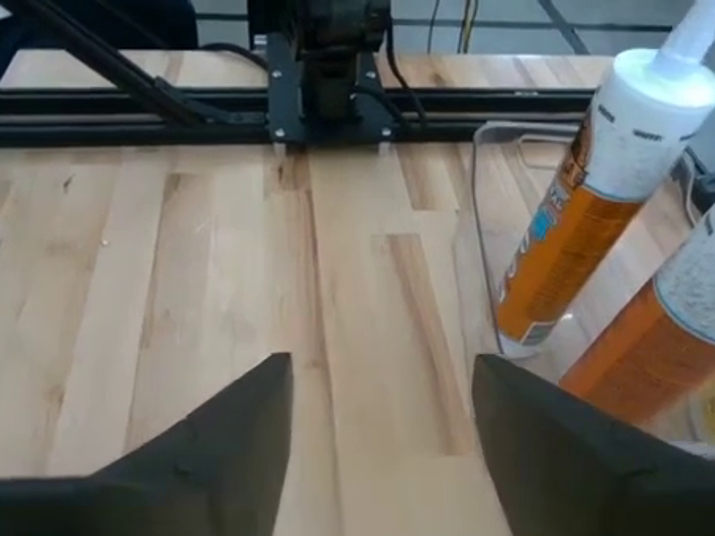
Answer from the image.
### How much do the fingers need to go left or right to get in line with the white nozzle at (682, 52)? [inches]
Right by 5.2 inches

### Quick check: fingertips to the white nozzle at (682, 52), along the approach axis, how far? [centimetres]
13.6 centimetres

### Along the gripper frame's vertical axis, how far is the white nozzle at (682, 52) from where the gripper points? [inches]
Up by 2.9 inches

